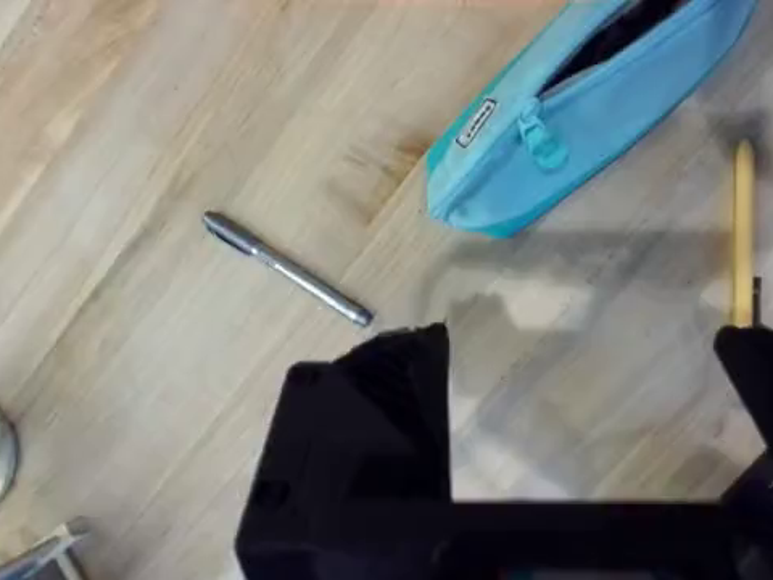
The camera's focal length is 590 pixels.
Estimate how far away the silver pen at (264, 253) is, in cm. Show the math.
True size ~ 14.3 cm
Endpoints: (203, 215), (371, 320)
Size in the image = sqrt((371 - 203)**2 + (320 - 215)**2) = 198 px
Distance from the camera = focal length * true size / size in the image = 590 * 14.3 / 198 = 42.6 cm
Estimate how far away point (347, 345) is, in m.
0.410
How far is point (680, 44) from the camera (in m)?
0.292
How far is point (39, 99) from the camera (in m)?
0.449
